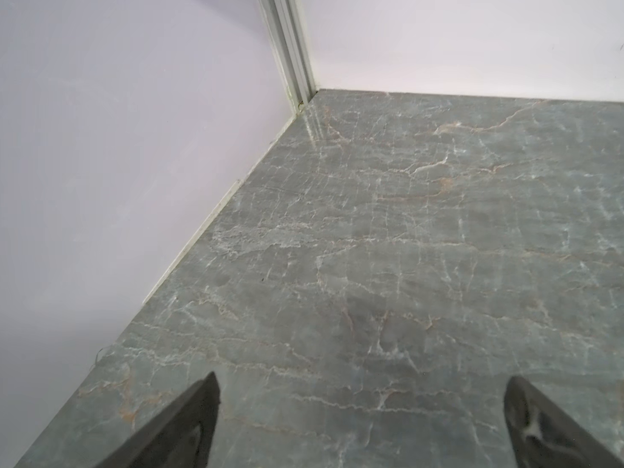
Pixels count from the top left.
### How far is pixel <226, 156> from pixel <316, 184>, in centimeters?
12.0

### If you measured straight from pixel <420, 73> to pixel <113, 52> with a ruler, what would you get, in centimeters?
33.6

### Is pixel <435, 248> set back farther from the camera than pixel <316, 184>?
No

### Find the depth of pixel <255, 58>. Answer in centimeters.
38.4

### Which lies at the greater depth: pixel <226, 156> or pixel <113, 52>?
pixel <226, 156>

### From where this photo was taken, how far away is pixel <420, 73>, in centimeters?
37.6

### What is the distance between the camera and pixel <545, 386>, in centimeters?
15.2

